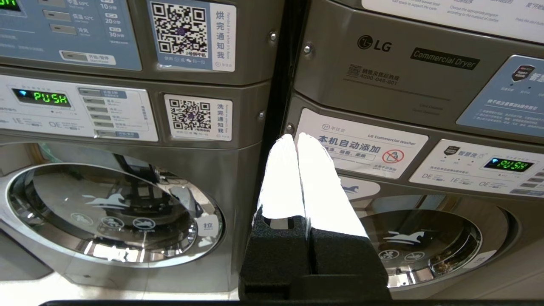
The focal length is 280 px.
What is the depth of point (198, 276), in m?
0.974
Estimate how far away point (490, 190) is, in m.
0.503
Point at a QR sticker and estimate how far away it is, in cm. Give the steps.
Pixel: (199, 117)
Edges: (167, 117), (232, 118)
Apparent span = √((232 - 167)² + (118 - 117)²) = 65 px
Actual span ≈ 10.2 cm
Distance = focal length × actual span / apparent span = 280 × 10.2 / 65 = 43.9 cm
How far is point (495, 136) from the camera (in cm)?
40.5
